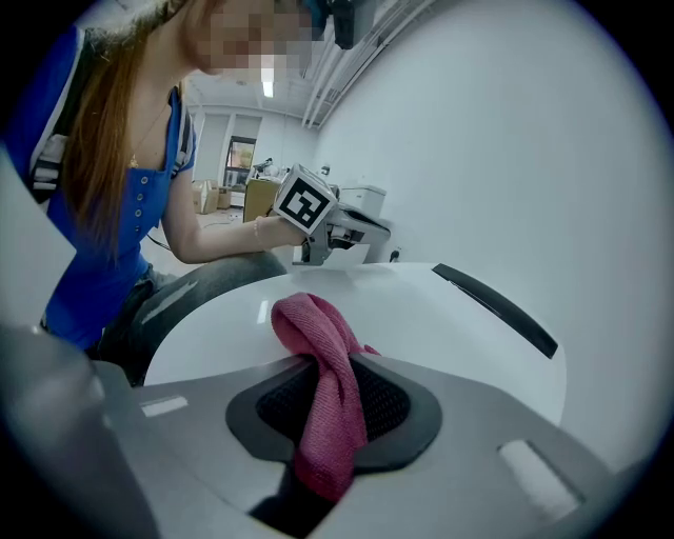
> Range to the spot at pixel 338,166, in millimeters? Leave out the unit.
1779
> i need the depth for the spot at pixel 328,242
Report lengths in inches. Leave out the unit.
10.0
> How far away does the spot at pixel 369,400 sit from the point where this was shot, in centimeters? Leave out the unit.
7.8
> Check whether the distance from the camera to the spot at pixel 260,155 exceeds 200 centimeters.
yes
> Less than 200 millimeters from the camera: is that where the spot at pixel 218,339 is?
yes
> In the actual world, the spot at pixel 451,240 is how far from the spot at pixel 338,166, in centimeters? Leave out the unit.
180.5
